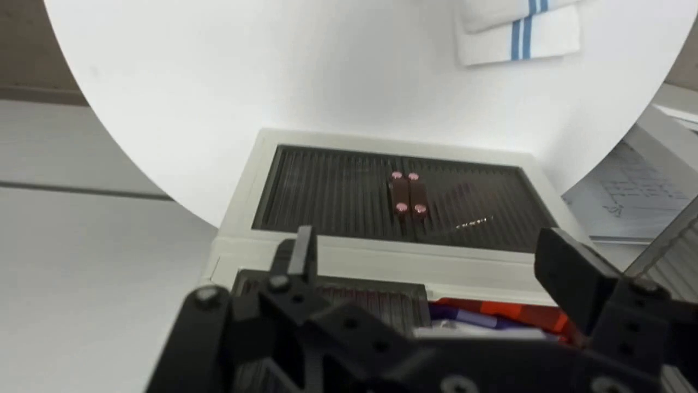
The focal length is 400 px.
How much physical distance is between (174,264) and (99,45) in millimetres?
432

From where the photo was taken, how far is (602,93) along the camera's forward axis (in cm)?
61.2

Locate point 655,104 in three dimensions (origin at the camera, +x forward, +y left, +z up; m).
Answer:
(1.067, -0.816, 0.246)

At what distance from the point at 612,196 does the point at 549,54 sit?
2.427 feet

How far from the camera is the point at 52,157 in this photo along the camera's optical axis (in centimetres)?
109.2

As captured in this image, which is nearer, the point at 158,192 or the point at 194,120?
the point at 194,120

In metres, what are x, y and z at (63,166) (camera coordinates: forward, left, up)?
(1.063, 0.758, 0.082)

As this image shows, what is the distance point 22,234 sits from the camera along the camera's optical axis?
2.805 ft

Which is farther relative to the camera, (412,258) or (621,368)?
(412,258)

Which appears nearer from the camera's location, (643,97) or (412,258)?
(412,258)

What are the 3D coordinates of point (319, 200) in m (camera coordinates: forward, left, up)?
(0.533, 0.039, -0.004)

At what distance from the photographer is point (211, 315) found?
3.93 inches

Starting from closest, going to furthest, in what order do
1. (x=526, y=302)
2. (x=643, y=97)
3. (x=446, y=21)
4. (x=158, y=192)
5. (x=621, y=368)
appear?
(x=621, y=368)
(x=526, y=302)
(x=446, y=21)
(x=643, y=97)
(x=158, y=192)

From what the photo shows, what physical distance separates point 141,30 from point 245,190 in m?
0.291

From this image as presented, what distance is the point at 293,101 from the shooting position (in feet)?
2.089

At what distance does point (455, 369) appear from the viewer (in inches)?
3.01

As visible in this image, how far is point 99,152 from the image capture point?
112.9 centimetres

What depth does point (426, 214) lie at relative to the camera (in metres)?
0.523

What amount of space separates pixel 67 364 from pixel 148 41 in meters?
0.528

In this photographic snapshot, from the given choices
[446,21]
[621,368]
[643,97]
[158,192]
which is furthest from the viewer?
[158,192]

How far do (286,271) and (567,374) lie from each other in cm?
7.8

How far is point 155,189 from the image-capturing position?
101.6 centimetres

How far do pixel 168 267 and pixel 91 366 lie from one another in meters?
0.220
